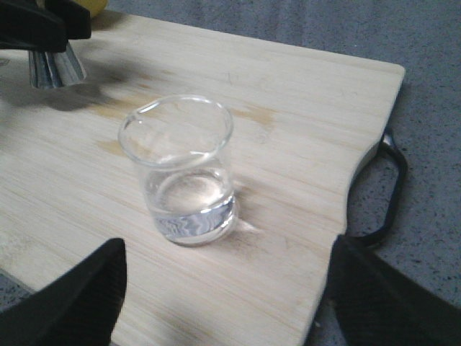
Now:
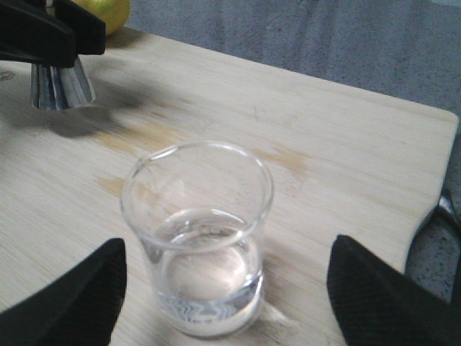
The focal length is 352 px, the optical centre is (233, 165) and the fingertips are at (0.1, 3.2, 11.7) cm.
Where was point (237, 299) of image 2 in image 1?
[215, 215]
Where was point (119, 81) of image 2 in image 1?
[106, 60]
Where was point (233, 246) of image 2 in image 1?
[211, 180]
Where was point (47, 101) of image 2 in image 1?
[45, 82]
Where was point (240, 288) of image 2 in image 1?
[216, 206]
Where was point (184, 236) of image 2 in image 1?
[172, 177]
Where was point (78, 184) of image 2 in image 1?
[80, 147]
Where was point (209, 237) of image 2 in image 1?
[192, 176]
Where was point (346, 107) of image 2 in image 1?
[308, 67]
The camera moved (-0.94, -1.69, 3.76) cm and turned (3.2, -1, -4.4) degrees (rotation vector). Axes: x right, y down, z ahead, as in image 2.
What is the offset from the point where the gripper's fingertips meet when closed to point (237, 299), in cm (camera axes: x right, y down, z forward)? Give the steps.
Same point in image 1: (215, 215)
Lens distortion: small
Without the rotation = (215, 215) rotated by (-3.2, 1, 4.4) degrees = (216, 234)
Parallax in y = 234 - 299 = -65 px
Pixels from centre = 234 - 165 = 69 px
Depth = (focal length * move down - pixels from centre * move ahead) / parallax = (352 * (-1.69) - 69 * 3.76) / (-65) = (-594.88 - 259.44) / (-65) = -854.32 / (-65) = 13.1 cm
Right of the camera = (x - centre x) * depth / focal length = (237 - 233) * 13.1 / 352 = 0.1 cm
Down from the camera = (y - centre y) * depth / focal length = (299 - 165) * 13.1 / 352 = 5.0 cm
From the fingertips = (right, down, depth) - fingertips = (0.1, 5.0, 13.1) - (0.1, 3.2, 11.7) = (0.0, 1.8, 1.4) cm
Is that point where the fingertips would close? no
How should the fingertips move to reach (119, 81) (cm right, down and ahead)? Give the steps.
Same point in image 1: (106, 60)
Lens distortion: small
Without the rotation = (106, 60) rotated by (-3.2, 1, 4.4) degrees = (122, 73)
Parallax in y = 73 - 81 = -8 px, too small to triangulate
Estimated depth: about 29.0 cm
Right of the camera: about -9.3 cm
Down from the camera: about -6.8 cm
From the fingertips = (right, down, depth) - fingertips = (-9.3, -6.8, 29.0) - (0.1, 3.2, 11.7) = (-9.4, -10.0, 17.3) cm
Is that point where the fingertips would close? no
